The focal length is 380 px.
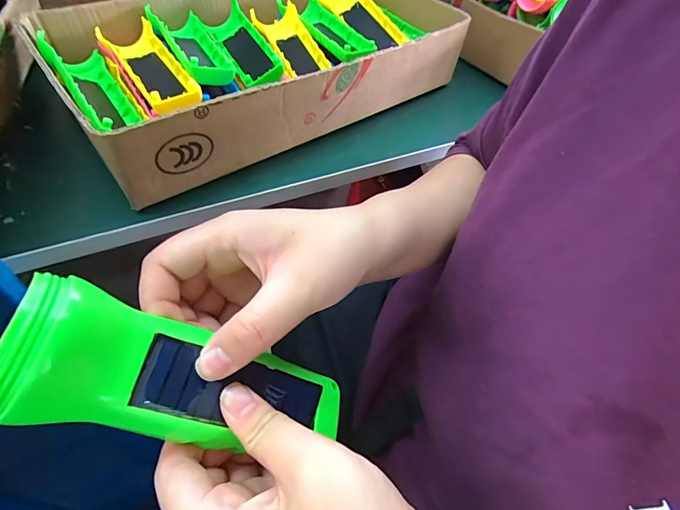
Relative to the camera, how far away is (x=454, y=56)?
45.6cm

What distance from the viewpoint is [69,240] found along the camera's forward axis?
0.935ft

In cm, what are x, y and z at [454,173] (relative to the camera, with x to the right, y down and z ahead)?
(9.2, -6.6, 30.5)

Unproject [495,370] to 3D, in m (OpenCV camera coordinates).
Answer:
(0.084, 0.062, 0.210)

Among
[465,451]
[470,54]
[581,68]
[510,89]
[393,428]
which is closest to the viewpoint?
[581,68]

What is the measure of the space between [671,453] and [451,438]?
0.403 feet

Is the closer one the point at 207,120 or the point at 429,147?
the point at 207,120

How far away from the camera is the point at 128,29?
379 mm

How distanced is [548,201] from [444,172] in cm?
12.3

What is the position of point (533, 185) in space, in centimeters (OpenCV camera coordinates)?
(10.2, -3.7, 20.1)

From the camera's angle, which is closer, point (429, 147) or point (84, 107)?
point (84, 107)

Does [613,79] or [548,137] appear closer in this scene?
[613,79]

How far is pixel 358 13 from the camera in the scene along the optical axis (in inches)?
18.61

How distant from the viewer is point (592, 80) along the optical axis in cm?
18.0

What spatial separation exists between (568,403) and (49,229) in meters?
0.36

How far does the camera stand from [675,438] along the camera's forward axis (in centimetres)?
13.3

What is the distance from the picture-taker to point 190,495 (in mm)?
146

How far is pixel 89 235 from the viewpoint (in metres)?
0.29

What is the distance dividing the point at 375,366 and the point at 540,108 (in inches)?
9.63

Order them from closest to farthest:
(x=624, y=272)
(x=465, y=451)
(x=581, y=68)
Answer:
(x=624, y=272) < (x=581, y=68) < (x=465, y=451)

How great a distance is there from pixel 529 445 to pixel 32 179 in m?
0.42

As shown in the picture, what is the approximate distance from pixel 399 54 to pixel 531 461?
35.9 cm

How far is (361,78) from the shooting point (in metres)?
0.36
